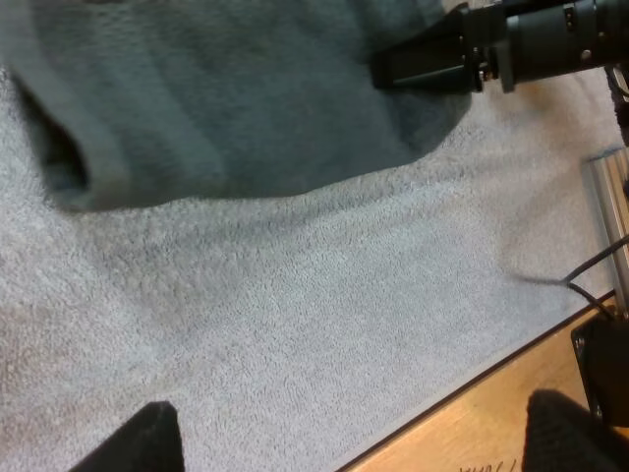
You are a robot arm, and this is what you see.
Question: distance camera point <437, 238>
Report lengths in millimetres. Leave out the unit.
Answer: 444

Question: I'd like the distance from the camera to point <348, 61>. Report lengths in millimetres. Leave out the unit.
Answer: 375

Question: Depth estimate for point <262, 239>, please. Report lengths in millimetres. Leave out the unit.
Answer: 357

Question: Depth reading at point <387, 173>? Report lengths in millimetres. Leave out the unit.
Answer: 421

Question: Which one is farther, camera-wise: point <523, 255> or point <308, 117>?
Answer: point <523, 255>

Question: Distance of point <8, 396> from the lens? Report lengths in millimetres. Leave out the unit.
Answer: 272

